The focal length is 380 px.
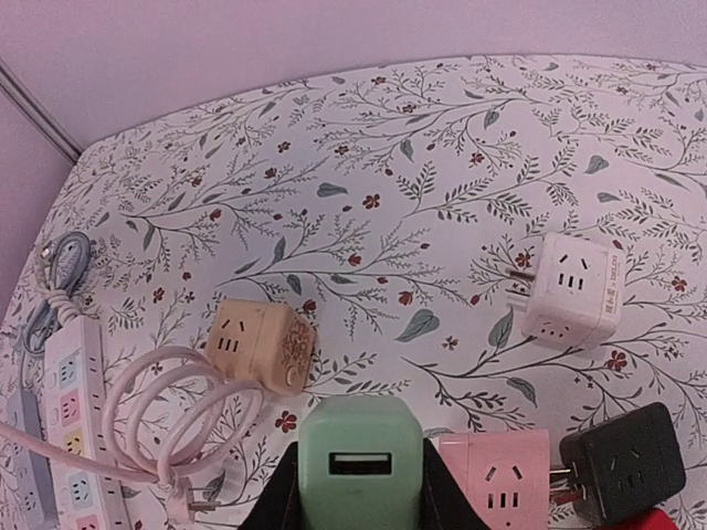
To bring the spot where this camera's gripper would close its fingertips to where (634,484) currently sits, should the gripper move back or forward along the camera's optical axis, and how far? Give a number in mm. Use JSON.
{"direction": "forward", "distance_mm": 40}

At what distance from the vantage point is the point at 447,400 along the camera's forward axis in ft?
0.780

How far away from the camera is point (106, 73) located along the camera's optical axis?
1.526 feet

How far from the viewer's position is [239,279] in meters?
0.333

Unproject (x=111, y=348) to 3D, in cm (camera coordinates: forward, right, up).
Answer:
(33.7, -26.0, -9.1)

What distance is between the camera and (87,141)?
1.982 ft

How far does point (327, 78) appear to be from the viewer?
46.0 cm

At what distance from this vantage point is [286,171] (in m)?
0.386

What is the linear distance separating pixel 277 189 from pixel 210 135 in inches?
7.02

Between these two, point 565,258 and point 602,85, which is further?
point 602,85

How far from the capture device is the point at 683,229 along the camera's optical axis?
24.0cm

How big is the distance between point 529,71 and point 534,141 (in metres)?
0.127

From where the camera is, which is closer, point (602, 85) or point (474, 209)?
point (474, 209)

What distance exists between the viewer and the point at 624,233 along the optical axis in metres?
0.256

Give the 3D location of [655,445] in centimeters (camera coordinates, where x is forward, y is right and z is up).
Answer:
(13.9, 16.0, -9.7)

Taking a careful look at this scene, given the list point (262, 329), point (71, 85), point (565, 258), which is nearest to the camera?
point (565, 258)

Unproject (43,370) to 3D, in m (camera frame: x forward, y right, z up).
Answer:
(0.352, -0.396, -0.137)

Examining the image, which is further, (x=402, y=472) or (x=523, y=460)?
(x=523, y=460)

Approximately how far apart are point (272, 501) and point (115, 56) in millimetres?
631

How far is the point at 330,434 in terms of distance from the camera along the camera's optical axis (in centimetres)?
7.5

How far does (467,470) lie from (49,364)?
0.423 meters

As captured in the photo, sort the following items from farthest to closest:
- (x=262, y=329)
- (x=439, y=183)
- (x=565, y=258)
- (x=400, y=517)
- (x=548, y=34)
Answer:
(x=548, y=34) → (x=439, y=183) → (x=262, y=329) → (x=565, y=258) → (x=400, y=517)

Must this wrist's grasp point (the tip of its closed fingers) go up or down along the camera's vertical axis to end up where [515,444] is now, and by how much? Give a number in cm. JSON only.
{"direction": "down", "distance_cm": 3.9}

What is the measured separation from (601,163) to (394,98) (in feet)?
0.771

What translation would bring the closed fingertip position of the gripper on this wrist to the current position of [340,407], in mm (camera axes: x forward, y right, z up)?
(-12, -4, 20)

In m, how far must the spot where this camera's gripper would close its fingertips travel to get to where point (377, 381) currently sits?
0.167

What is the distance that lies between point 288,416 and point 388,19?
17.30 inches
